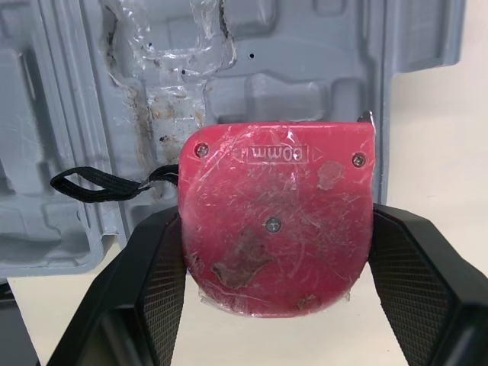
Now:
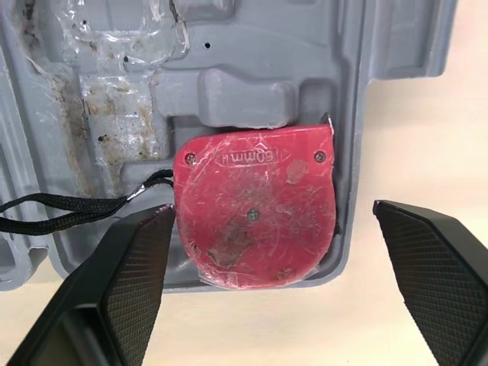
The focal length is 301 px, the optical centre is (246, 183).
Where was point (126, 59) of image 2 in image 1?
[183, 72]
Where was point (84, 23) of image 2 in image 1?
[149, 45]
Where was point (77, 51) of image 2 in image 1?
[143, 68]
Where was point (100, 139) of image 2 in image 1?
[161, 139]
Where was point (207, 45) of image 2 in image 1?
[252, 55]
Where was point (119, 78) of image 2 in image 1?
[178, 87]
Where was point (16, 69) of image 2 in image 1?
[99, 84]
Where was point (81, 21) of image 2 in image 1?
[148, 44]
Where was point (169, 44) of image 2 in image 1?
[219, 57]
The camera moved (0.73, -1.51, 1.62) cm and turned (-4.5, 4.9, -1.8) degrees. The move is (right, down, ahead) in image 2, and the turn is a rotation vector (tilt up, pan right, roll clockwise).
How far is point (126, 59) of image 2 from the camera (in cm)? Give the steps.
In image 1: (183, 72)
Lens distortion: small
With the camera's turn undone = (183, 72) rotated by (4.5, -4.9, 1.8) degrees = (157, 39)
Disparity in x = 157 - 126 = 31 px
Pixels from centre = 157 - 246 = -89 px
Depth = (focal length * move right - pixels from centre * move ahead) / disparity = (301 * 0.73 - (-89) * 1.62) / 31 = (219.73 - (-144.18)) / 31 = 363.91 / 31 = 11.7 cm
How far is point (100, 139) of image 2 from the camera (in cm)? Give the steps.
In image 1: (161, 139)
Lens distortion: small
With the camera's turn undone = (161, 139) rotated by (4.5, -4.9, 1.8) degrees = (133, 110)
Disparity in x = 133 - 100 = 33 px
Pixels from centre = 133 - 246 = -113 px
Depth = (focal length * move right - pixels from centre * move ahead) / disparity = (301 * 0.73 - (-113) * 1.62) / 33 = (219.73 - (-183.06)) / 33 = 402.79 / 33 = 12.2 cm
